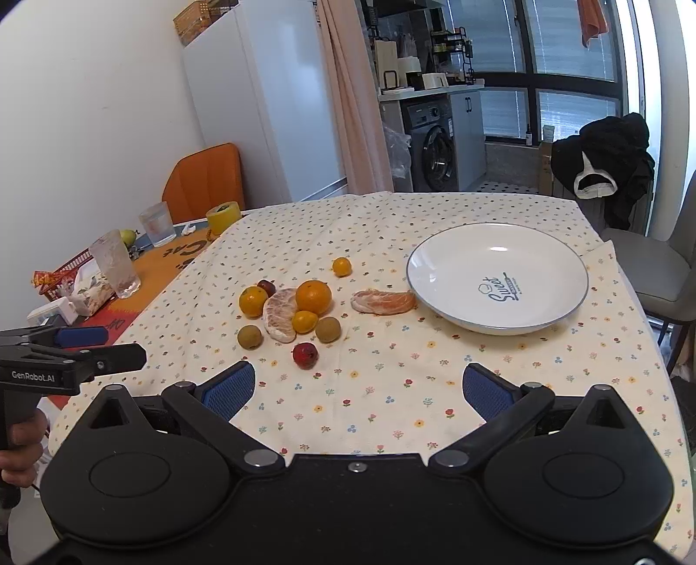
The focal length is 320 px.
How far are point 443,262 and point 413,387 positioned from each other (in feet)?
0.59

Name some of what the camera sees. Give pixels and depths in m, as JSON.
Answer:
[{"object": "white plate", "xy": [497, 278], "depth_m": 0.364}]

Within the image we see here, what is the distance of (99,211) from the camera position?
1004 mm

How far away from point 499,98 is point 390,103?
4.801ft

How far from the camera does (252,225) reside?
661mm

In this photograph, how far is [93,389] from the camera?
1.044ft

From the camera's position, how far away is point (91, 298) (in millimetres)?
493

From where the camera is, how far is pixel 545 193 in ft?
7.02

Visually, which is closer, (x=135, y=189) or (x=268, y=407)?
(x=268, y=407)

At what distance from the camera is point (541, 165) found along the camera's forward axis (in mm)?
2097

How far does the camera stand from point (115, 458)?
44mm

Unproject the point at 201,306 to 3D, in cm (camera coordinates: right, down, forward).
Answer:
(-22.4, 2.6, 42.2)

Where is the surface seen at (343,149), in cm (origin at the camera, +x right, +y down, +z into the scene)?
(-6.7, -59.9, 131.7)

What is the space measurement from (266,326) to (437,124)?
1.94m

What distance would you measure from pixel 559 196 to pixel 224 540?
140.9 centimetres

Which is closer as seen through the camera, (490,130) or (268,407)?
(268,407)

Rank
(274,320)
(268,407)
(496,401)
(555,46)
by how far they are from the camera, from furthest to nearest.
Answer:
(555,46) > (274,320) > (268,407) > (496,401)

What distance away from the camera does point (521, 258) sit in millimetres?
376
